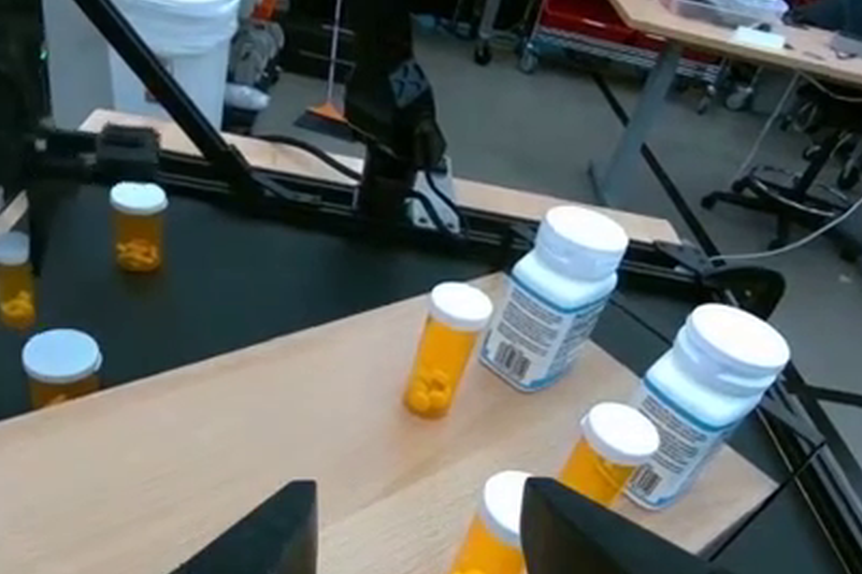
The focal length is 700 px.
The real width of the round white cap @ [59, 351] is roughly 4.5 cm.
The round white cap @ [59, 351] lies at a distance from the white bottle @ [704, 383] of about 35.7 cm.
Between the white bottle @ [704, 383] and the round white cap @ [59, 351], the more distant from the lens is the round white cap.
